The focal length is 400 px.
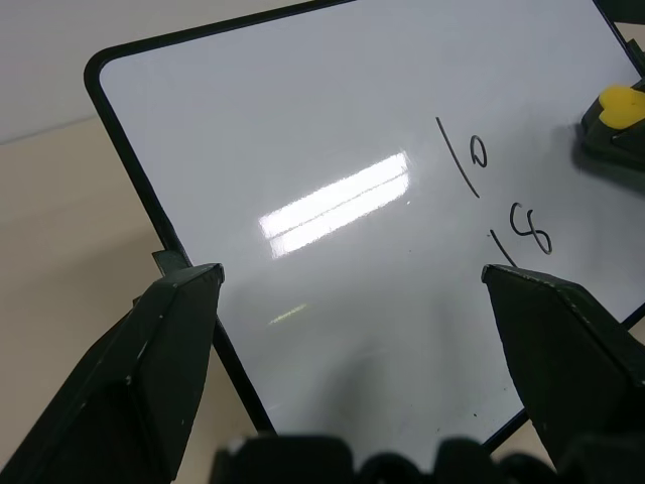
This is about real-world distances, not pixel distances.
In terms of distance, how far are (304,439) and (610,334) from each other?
0.173 ft

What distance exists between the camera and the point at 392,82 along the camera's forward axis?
0.169 meters

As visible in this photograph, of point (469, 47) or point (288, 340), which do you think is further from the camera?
point (469, 47)

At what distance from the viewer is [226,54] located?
145mm

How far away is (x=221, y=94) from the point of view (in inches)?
5.57

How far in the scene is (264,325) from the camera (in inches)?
5.07

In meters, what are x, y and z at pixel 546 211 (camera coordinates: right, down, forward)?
(0.103, -0.015, 0.181)

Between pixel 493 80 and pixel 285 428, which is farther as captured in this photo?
pixel 493 80

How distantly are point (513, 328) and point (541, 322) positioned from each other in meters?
0.013

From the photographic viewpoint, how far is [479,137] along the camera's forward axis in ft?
0.585

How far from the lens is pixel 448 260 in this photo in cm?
15.9

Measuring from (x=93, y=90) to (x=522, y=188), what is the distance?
0.175m

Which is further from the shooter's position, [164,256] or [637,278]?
[637,278]

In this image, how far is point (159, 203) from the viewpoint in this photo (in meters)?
0.126

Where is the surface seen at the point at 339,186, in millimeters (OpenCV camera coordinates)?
(6, -22, 151)

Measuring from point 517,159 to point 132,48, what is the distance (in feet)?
0.540

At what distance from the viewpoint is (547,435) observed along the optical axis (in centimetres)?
7.8

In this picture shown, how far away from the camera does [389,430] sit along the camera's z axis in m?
0.133

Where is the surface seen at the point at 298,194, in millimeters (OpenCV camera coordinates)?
(-8, -18, 145)

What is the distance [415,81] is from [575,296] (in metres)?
0.130

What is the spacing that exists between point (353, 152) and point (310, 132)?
0.060 feet
